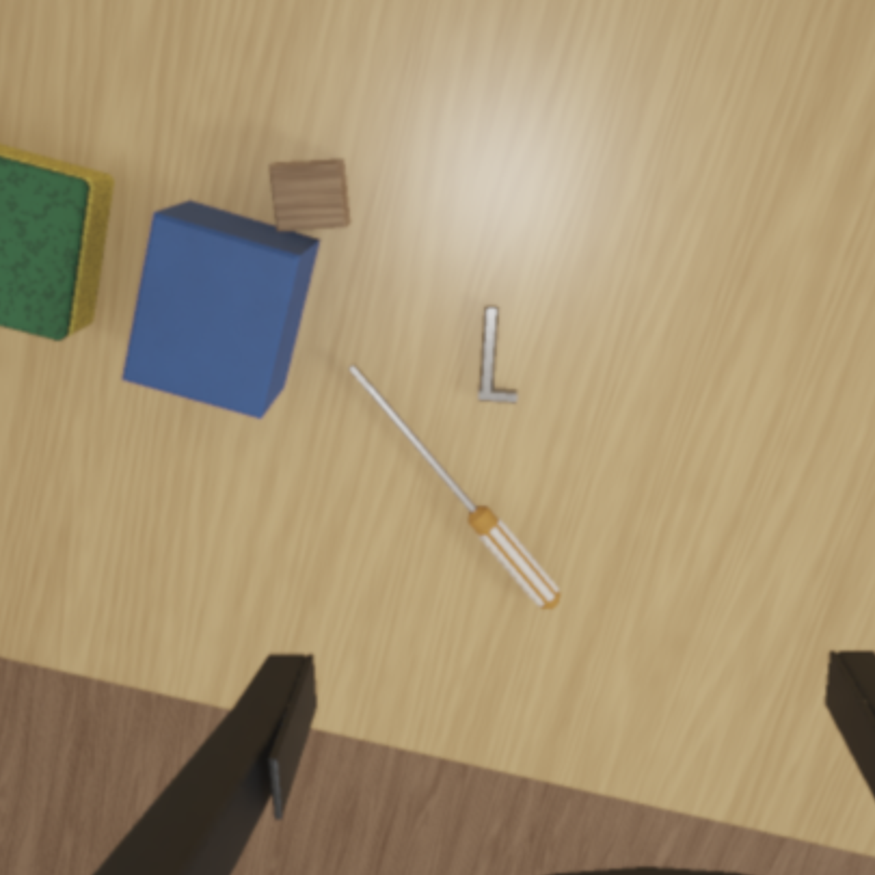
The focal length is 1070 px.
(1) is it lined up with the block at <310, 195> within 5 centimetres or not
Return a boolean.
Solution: false
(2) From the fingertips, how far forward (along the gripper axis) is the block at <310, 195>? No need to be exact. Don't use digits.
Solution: twenty-three centimetres
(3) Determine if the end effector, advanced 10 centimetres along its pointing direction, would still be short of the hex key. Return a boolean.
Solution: true
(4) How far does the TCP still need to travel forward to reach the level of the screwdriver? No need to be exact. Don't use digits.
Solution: twenty-three centimetres
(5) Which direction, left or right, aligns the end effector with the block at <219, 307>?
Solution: left
